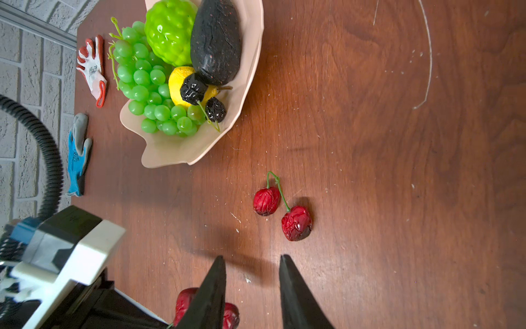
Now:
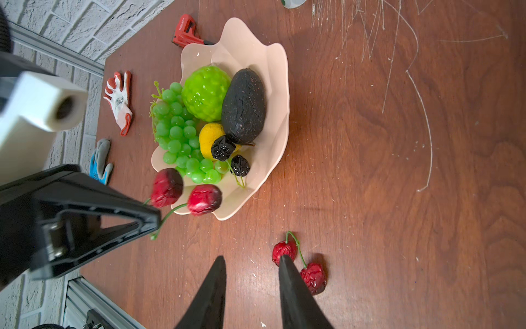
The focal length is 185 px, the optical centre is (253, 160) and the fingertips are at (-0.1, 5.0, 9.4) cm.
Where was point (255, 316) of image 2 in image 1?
[239, 273]
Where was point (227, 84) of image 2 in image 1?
[195, 14]
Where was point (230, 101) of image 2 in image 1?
[197, 29]
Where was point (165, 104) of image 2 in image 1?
[126, 45]
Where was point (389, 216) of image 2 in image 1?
[381, 142]
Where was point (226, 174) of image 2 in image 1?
[204, 124]
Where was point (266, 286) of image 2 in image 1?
[249, 240]
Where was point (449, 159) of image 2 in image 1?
[452, 64]
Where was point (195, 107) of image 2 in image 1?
[160, 46]
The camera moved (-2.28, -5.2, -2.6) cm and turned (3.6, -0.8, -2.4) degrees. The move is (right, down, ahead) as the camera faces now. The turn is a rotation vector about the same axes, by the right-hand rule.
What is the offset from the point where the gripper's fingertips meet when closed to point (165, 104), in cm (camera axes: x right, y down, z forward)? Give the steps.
Match in image 1: (126, 45)
Lens distortion: small
Without the rotation = (126, 45) rotated by (-3.6, 0.8, 2.4) degrees = (139, 57)
Disparity in y = 57 - 104 = -47 px
Pixels from centre = 57 - 160 = -103 px
Depth = (focal length * move down - pixels from centre * move ahead) / disparity = (185 * (-5.2) - (-103) * (-2.6)) / (-47) = (-962 - 267.8) / (-47) = -1229.8 / (-47) = 26.2 cm
Right of the camera ~ -12.5 cm
Down from the camera ~ -7.4 cm
Offset = (right, down, depth) - fingertips = (-12.5, -7.4, 26.2) - (-0.1, 5.0, 9.4) = (-12.4, -12.4, 16.8) cm
If I closed now, would that point be between the fingertips? no
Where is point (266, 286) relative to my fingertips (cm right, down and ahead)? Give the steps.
Match in image 1: (249, 240)
Lens distortion: small, but non-square pixels can throw off triangulation
Depth by eye ~ 24.7 cm
Right of the camera ~ 1.8 cm
Down from the camera ~ 15.8 cm
Offset = (right, down, depth) - fingertips = (1.8, 15.8, 24.7) - (-0.1, 5.0, 9.4) = (1.9, 10.8, 15.3) cm
If I closed now, would that point be between the fingertips? no
